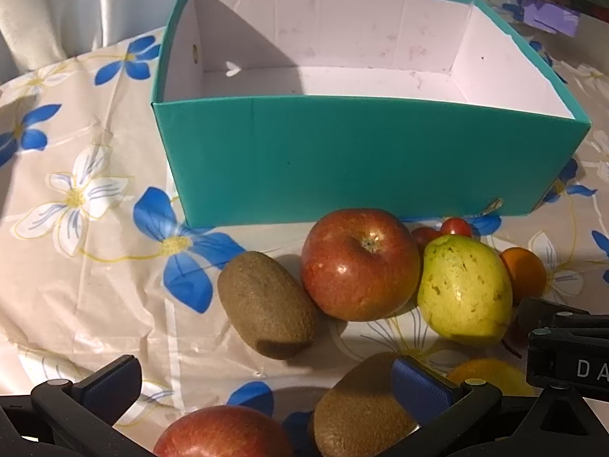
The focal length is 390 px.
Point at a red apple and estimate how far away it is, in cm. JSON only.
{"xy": [361, 257], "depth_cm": 19.6}
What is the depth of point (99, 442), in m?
0.069
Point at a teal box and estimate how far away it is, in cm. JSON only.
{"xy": [305, 96], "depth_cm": 17.8}
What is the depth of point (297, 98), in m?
0.179
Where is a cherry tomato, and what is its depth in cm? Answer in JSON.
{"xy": [456, 222], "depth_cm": 24.3}
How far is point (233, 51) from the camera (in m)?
0.351
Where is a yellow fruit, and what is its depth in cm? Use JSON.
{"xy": [497, 372], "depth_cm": 17.5}
